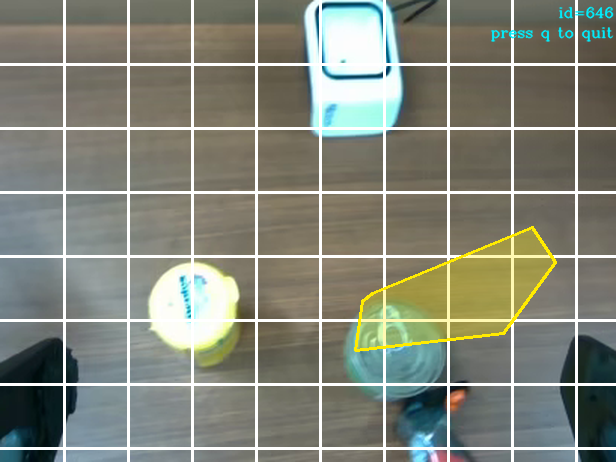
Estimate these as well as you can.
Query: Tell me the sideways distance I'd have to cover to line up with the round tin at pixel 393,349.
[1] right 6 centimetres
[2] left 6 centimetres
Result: [1] right 6 centimetres
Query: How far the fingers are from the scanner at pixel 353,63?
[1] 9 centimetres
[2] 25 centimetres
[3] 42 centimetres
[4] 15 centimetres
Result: [3] 42 centimetres
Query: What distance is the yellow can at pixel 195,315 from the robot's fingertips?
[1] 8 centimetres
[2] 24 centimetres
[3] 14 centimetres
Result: [2] 24 centimetres
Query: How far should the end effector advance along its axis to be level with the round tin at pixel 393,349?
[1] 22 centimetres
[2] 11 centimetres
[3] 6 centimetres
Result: [1] 22 centimetres
